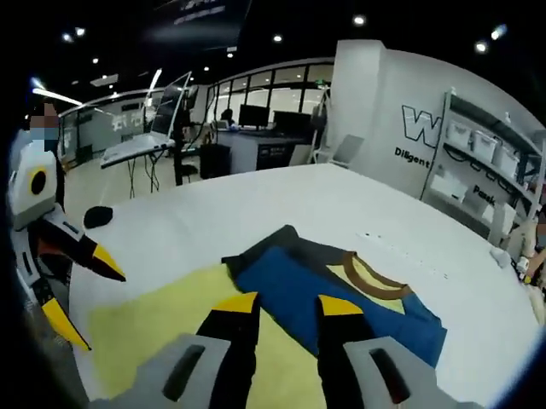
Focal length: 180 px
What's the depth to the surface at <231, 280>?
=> 22.9cm, roughly.
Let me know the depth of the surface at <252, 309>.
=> Around 8.4cm.
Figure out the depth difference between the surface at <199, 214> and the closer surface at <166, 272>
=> Roughly 15.1cm farther from the camera.
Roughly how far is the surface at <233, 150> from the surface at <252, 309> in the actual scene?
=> Just about 246.5cm.
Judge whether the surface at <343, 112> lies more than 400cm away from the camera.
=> no
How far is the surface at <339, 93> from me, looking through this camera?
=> About 201.9cm from the camera.
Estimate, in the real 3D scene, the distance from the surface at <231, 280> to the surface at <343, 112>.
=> It comes to 252.2cm.
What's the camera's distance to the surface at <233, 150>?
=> I'd say 228.3cm.
